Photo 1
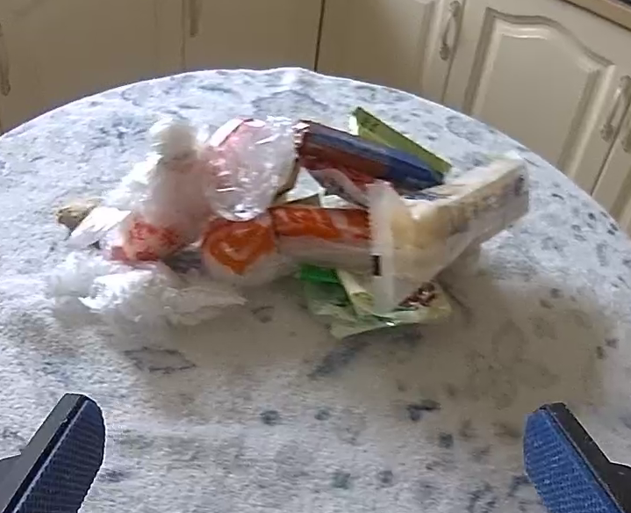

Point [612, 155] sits 955 mm from the camera.
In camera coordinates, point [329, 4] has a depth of 1291 mm.
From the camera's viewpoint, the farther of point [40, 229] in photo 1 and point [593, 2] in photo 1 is point [593, 2] in photo 1.
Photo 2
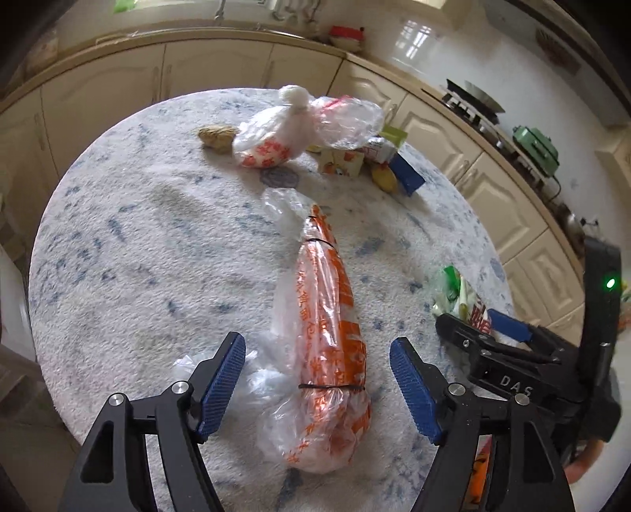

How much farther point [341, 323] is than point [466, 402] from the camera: 57 mm.
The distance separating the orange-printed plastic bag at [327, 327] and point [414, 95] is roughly 1092 mm.
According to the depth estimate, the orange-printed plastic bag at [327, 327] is 118 mm from the camera.
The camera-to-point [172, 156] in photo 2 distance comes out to 197 mm.
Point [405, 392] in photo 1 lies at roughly 268 mm from the camera.
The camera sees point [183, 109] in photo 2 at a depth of 248 mm.
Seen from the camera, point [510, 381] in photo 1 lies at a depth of 278 mm.
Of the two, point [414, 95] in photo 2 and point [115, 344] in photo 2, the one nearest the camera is point [115, 344] in photo 2.
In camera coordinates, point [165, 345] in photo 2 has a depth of 121 mm.
